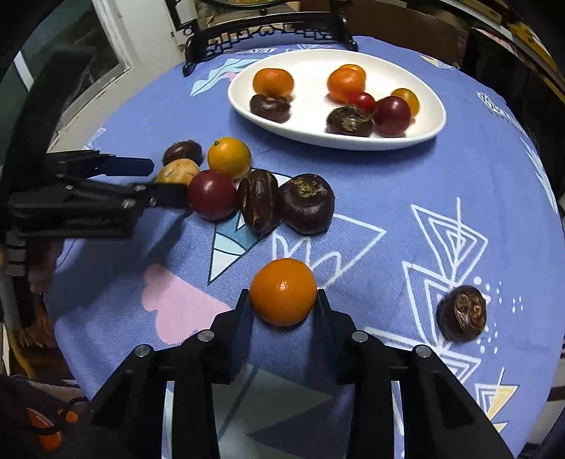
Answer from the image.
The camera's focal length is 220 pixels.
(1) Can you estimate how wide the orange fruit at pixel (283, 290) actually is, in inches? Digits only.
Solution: 1.4
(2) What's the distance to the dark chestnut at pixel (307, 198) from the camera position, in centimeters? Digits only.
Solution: 14.1
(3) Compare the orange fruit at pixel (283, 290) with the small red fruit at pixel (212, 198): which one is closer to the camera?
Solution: orange fruit
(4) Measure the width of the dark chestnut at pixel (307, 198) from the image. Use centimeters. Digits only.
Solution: 3.7
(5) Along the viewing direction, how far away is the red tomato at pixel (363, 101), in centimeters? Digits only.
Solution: 17.3
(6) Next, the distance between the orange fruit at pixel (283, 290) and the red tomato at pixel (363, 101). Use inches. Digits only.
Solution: 7.6
